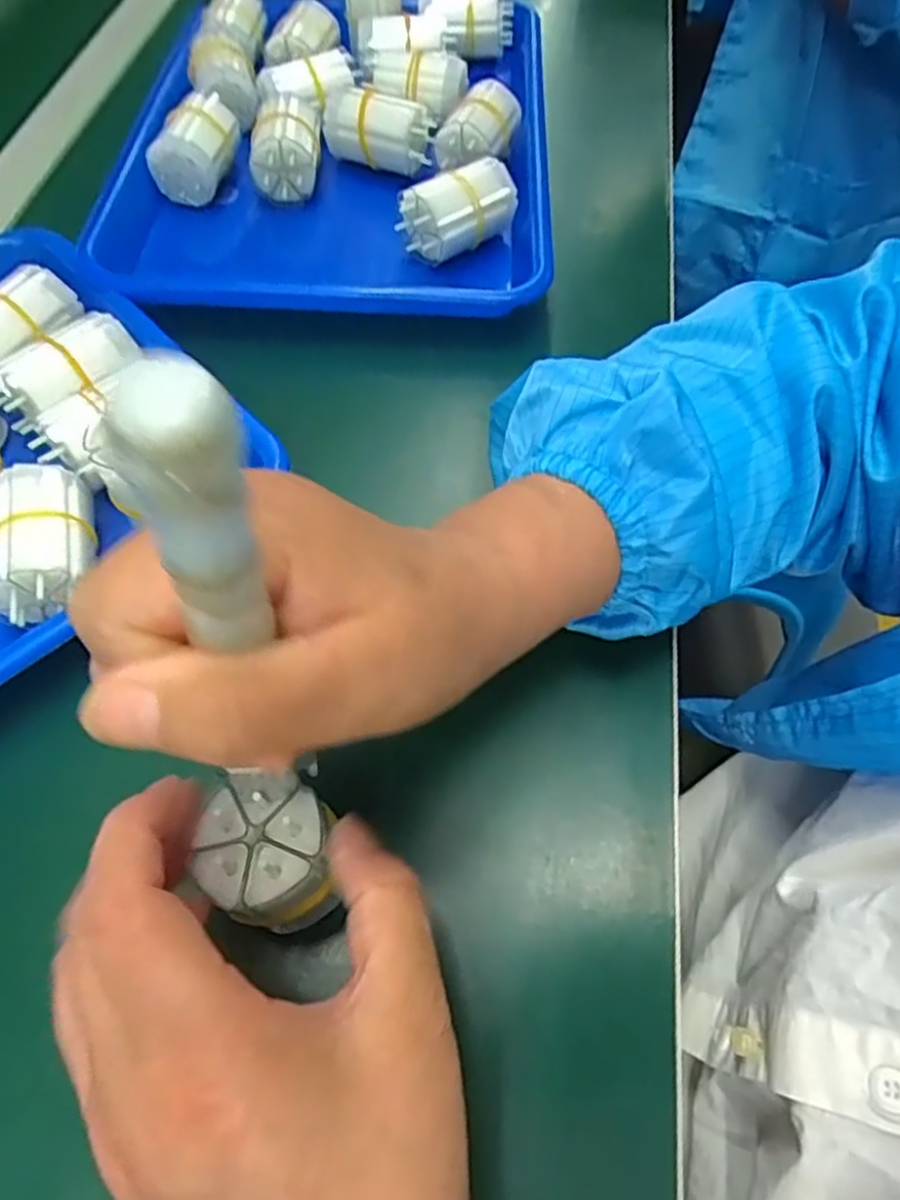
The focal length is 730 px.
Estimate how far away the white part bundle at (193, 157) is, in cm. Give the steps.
Endpoints: (218, 96), (161, 193)
Actual span ≈ 6.7 cm
Apparent span = √((218 - 161)² + (193 - 96)²) = 113 px
Depth = focal length × actual span / apparent span = 730 × 6.7 / 113 = 43.3 cm
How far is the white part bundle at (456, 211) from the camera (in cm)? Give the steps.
Endpoints: (397, 231), (514, 184)
Actual span ≈ 6.9 cm
Apparent span = √((514 - 397)² + (231 - 184)²) = 126 px
Depth = focal length × actual span / apparent span = 730 × 6.9 / 126 = 40.0 cm
